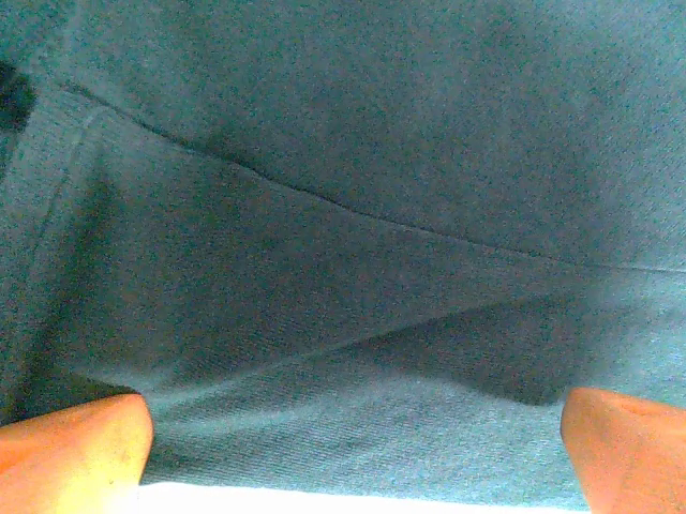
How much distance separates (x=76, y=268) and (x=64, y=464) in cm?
3.7

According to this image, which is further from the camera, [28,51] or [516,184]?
[516,184]

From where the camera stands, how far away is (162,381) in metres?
0.088

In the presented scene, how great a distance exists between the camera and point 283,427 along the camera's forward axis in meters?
0.097

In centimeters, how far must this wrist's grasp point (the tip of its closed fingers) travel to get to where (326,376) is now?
1.0

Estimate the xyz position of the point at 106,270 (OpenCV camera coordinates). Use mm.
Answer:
(-49, 3, 85)

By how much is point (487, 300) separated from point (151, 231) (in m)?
0.077

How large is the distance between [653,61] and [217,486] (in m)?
0.140

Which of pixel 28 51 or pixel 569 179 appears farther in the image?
pixel 569 179

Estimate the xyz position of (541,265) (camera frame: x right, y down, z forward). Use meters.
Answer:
(0.047, 0.002, 0.100)

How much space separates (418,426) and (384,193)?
5.7cm

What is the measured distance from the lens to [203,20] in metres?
0.077

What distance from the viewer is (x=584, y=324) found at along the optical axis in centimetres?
10.5

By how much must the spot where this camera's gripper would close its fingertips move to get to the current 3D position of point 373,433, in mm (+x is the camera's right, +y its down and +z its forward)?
(5, 8, 6)

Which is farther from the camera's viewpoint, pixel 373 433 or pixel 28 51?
pixel 373 433

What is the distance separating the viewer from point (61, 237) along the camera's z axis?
81 millimetres

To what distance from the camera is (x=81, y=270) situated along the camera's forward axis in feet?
0.280

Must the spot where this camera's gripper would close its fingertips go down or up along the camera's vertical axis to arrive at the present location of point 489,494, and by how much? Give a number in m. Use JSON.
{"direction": "down", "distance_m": 0.028}

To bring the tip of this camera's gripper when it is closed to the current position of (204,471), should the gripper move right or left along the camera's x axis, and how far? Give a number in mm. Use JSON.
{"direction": "left", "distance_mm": 35}

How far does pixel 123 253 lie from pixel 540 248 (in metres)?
0.094

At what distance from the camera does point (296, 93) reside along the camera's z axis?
83 millimetres

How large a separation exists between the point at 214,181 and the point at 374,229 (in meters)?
0.035

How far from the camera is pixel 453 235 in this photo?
0.316ft

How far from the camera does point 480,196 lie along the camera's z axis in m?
0.094

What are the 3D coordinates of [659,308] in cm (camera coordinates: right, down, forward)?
(8.2, 1.3, 10.8)
